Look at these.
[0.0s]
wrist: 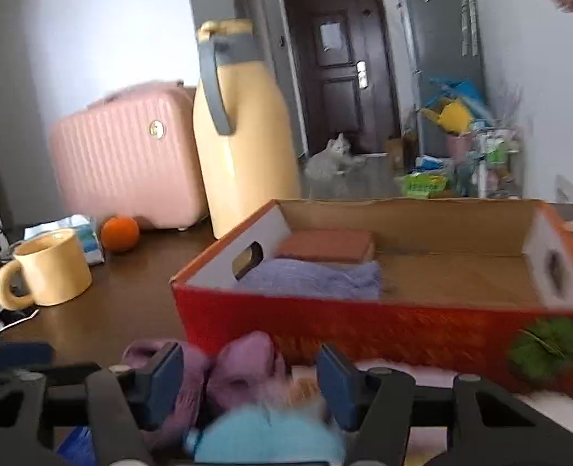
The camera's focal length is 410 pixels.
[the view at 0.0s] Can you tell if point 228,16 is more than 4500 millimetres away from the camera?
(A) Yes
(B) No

(B)

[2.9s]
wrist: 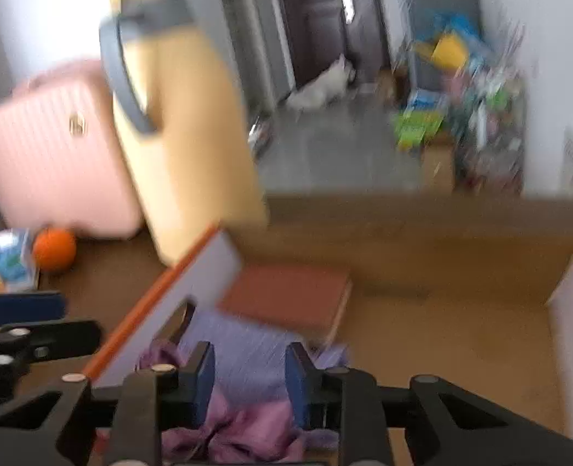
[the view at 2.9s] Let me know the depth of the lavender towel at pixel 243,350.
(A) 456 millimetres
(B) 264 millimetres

(B)

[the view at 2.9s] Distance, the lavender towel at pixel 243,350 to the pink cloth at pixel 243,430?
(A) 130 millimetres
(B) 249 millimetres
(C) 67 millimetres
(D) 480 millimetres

(C)

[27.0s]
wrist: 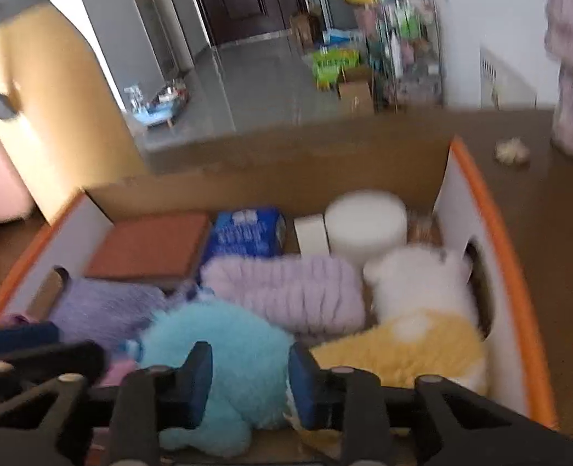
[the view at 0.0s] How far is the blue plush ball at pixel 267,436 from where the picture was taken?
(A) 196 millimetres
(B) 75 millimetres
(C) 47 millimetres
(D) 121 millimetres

(A)

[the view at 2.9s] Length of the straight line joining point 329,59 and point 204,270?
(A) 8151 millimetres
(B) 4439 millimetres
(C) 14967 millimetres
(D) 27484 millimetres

(B)

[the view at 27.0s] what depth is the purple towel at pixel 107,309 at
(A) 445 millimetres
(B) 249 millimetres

(B)

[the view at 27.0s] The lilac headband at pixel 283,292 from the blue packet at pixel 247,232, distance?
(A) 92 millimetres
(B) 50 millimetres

(A)

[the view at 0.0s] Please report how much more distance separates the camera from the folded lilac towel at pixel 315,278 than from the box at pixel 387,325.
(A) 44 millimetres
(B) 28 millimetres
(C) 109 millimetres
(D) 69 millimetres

(C)

